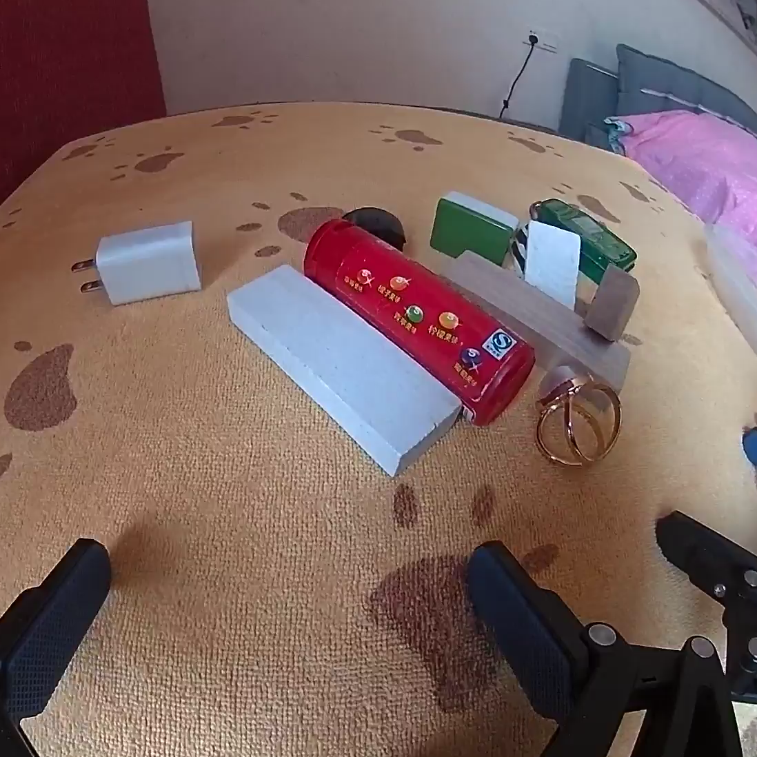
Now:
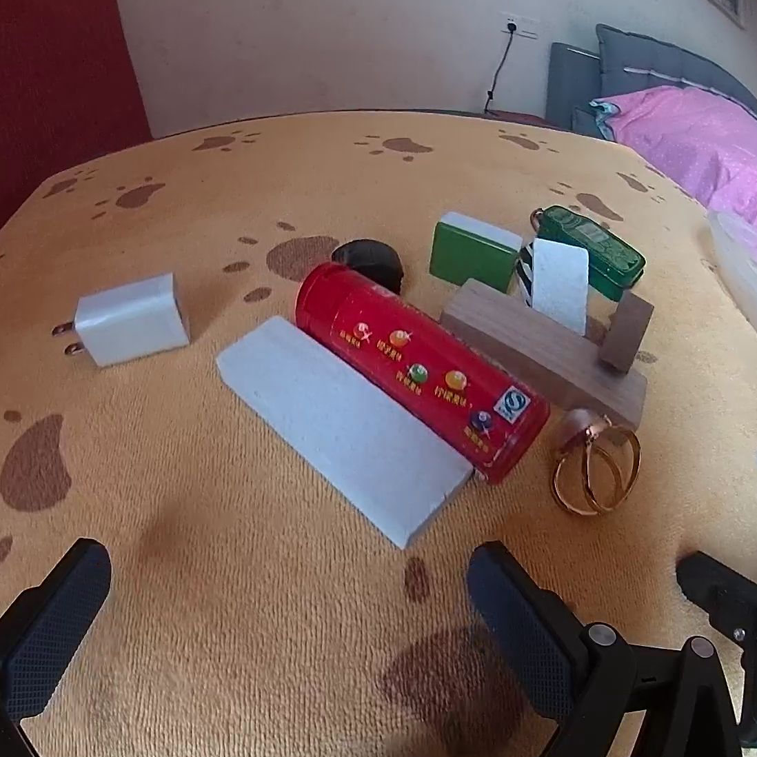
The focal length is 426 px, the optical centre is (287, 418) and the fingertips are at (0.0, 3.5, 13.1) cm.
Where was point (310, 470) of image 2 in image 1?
[308, 400]
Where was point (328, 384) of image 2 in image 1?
[330, 322]
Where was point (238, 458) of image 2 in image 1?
[241, 386]
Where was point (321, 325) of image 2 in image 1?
[327, 273]
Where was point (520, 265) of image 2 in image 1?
[516, 244]
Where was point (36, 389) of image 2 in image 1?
[48, 322]
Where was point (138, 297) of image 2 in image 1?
[159, 238]
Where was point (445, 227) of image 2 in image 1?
[447, 203]
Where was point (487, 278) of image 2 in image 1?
[483, 252]
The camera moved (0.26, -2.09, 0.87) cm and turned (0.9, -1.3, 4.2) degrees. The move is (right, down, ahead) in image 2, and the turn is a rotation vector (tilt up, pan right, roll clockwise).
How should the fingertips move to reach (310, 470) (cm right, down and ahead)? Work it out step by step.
Match in image 1: (308, 400)
Lens distortion: small
Corrected for the turn = (308, 400) rotated by (-0.9, 1.3, -4.2) degrees = (317, 405)
Parallax in y = 405 - 470 = -65 px
Pixels from centre = 405 - 418 = -13 px
Depth = (focal length * move down - pixels from centre * move ahead) / parallax = (426 * (-2.09) - (-13) * 0.87) / (-65) = (-890.34 - (-11.31)) / (-65) = -879.03 / (-65) = 13.5 cm
Right of the camera = (x - centre x) * depth / focal length = (310 - 287) * 13.5 / 426 = 0.7 cm
Down from the camera = (y - centre y) * depth / focal length = (470 - 418) * 13.5 / 426 = 1.6 cm
Offset = (right, down, depth) - fingertips = (0.7, 1.6, 13.5) - (0.0, 3.5, 13.1) = (0.7, -1.9, 0.4) cm
Would the fingertips close on that exact spot? maybe
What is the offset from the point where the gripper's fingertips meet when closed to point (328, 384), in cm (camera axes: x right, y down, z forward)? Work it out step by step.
Match in image 1: (330, 322)
Lens distortion: small
Corrected for the turn = (330, 322) rotated by (-0.9, 1.3, -4.2) degrees = (333, 326)
Parallax in y = 326 - 384 = -58 px
Pixels from centre = 326 - 418 = -92 px
Depth = (focal length * move down - pixels from centre * move ahead) / parallax = (426 * (-2.09) - (-92) * 0.87) / (-58) = (-890.34 - (-80.04)) / (-58) = -810.3 / (-58) = 14.0 cm
Right of the camera = (x - centre x) * depth / focal length = (328 - 287) * 14.0 / 426 = 1.3 cm
Down from the camera = (y - centre y) * depth / focal length = (384 - 418) * 14.0 / 426 = -1.1 cm
Offset = (right, down, depth) - fingertips = (1.3, -1.1, 14.0) - (0.0, 3.5, 13.1) = (1.3, -4.6, 0.9) cm
Would the fingertips close on that exact spot? no
